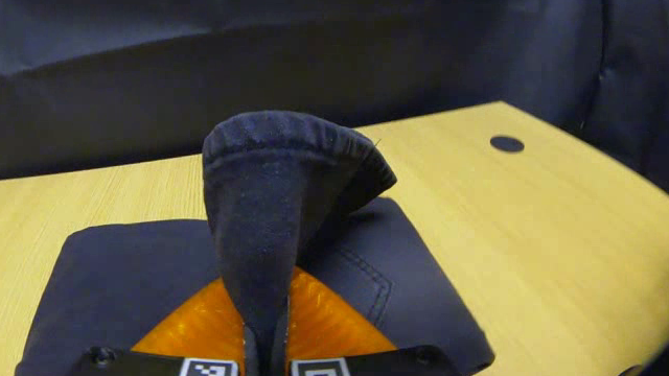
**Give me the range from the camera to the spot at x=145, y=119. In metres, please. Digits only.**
0.410

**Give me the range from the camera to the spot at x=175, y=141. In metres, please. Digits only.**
0.450

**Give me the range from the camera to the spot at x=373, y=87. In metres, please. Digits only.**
0.508

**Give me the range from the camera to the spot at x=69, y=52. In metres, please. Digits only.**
0.306

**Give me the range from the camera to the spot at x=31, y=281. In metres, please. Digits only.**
0.227

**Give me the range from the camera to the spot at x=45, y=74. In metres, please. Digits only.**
0.308

